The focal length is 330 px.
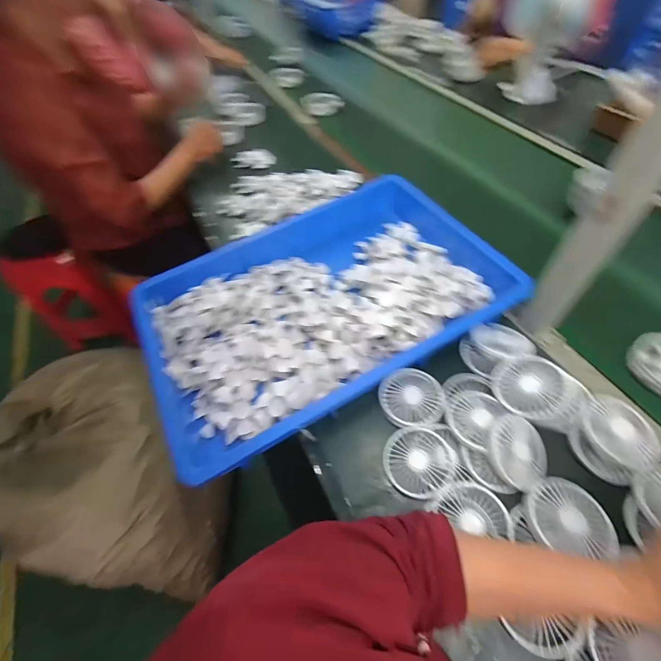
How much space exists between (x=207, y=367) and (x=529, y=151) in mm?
1093

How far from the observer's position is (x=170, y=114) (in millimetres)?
1064

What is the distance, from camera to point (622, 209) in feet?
1.154

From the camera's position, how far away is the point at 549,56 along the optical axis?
3.033 ft

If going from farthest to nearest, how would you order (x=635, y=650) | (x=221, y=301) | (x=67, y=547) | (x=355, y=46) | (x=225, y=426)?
(x=355, y=46) > (x=67, y=547) > (x=221, y=301) > (x=225, y=426) > (x=635, y=650)

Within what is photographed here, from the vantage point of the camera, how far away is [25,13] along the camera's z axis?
655 millimetres

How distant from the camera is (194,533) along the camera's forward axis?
35.17 inches

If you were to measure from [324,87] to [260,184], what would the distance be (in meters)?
0.594

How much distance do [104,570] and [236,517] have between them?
0.363 m

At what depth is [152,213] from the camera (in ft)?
2.656

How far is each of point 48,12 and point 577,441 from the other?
49.62 inches

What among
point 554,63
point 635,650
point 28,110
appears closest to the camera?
point 635,650

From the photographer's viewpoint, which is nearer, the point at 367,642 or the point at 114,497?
the point at 367,642

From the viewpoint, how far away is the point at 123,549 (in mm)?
834

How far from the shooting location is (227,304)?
1.915ft

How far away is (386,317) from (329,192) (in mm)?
391

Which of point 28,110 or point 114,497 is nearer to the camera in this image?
point 28,110

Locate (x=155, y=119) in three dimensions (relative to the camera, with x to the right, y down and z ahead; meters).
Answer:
(-0.549, -0.660, 1.027)

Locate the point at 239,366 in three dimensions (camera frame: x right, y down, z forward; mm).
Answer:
(-145, 57, 523)

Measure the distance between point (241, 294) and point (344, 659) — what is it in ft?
1.733

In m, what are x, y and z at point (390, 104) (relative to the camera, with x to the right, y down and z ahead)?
(0.198, -0.742, 1.079)

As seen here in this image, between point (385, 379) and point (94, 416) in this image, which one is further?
point (94, 416)

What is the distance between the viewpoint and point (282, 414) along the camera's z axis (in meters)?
0.491
